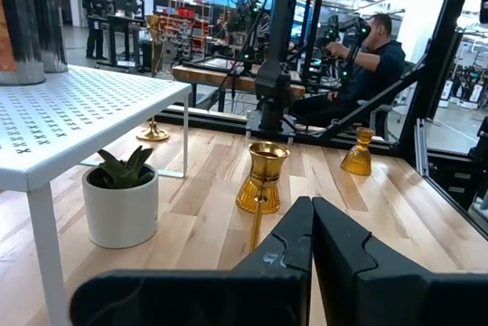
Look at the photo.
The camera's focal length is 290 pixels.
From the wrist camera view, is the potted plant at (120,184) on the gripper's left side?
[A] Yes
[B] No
A
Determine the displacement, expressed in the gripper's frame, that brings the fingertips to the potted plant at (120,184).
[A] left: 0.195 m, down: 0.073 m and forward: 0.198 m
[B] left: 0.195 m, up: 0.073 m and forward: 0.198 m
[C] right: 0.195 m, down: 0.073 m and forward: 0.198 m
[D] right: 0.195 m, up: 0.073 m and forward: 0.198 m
A
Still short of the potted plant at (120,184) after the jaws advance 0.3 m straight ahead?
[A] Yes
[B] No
B
